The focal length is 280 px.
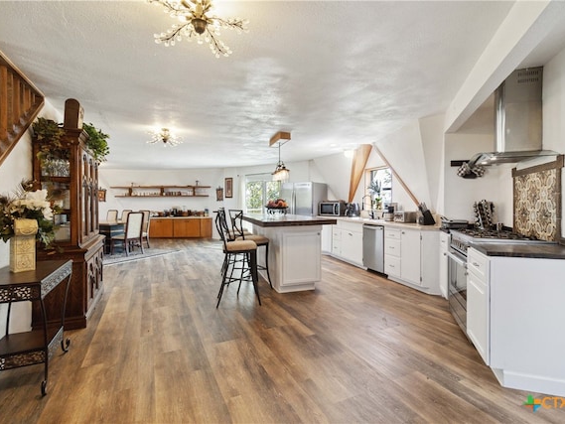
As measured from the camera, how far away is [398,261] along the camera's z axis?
4.21 m

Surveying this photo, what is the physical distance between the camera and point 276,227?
153 inches

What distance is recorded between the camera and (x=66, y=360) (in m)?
2.28

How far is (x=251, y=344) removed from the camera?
2473 millimetres

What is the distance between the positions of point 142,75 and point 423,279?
13.3 ft

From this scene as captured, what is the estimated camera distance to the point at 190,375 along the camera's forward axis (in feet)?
6.70

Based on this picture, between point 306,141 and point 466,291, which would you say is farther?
point 306,141

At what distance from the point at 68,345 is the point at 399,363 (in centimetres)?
278

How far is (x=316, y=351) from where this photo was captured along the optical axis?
2336 millimetres

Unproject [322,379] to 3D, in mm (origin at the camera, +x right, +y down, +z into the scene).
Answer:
(280, 1173, 1948)

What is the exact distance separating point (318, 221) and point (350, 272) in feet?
5.42

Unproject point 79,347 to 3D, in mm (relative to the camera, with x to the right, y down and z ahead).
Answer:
(-1764, 1179, 2498)

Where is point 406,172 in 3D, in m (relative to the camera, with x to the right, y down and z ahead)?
(2.05, -0.66, 4.55)

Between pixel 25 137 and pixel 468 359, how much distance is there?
432 centimetres

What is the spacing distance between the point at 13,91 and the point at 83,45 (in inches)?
37.4

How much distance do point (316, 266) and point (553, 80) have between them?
3.08 metres

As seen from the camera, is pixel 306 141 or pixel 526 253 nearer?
pixel 526 253

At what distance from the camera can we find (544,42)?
6.71 ft

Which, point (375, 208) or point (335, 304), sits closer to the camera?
point (335, 304)

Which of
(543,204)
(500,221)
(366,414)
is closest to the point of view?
(366,414)

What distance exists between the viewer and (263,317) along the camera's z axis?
3049mm

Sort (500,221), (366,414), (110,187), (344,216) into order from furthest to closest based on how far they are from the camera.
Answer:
(110,187), (344,216), (500,221), (366,414)

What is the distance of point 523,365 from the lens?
184 centimetres
